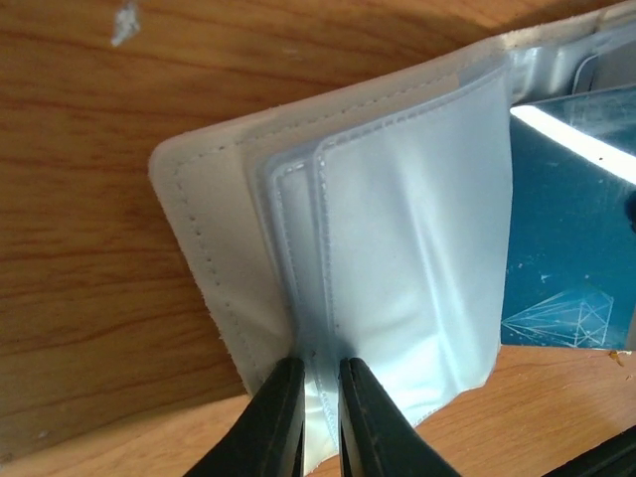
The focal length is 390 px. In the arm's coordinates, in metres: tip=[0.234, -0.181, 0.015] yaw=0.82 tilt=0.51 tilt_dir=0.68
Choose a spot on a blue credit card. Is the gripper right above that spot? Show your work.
Blue credit card: pixel (570, 273)
Going straight down, the gripper lands at: (318, 379)
Error right in the picture ~ 0.072 m
Error up in the picture ~ 0.015 m
Picture right, in the arm's axes = (cos(yaw), sin(yaw)) = (cos(0.82), sin(0.82)) = (0.682, 0.731)
Picture up, in the arm's axes = (-sin(yaw), cos(yaw)) = (-0.731, 0.682)
Move = error right * picture right + error up * picture up = 0.072 * (0.682, 0.731) + 0.015 * (-0.731, 0.682) = (0.038, 0.063) m
New position = tip + move = (0.234, -0.181) + (0.038, 0.063) = (0.272, -0.118) m
Length of the move = sqrt(0.038**2 + 0.063**2) = 0.074 m
Lined up (within 0.02 m)? 0.074 >= 0.02, so no
